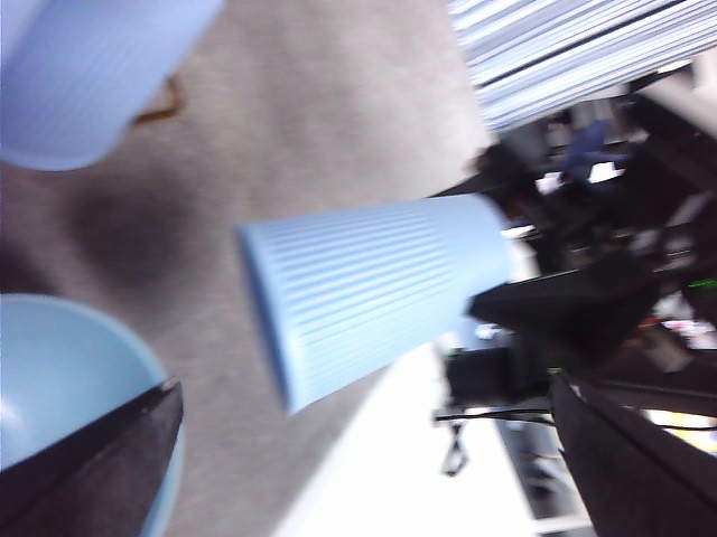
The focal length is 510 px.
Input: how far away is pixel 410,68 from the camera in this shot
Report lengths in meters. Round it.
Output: ~0.62 meters
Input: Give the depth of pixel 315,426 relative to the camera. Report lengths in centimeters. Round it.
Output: ~36 centimeters
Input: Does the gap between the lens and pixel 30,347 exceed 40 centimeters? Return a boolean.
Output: false
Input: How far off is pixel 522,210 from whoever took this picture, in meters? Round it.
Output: ~0.27 meters
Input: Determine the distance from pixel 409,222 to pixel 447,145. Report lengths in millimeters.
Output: ~511 millimeters
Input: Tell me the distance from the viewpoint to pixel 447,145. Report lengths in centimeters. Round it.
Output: ~67 centimeters
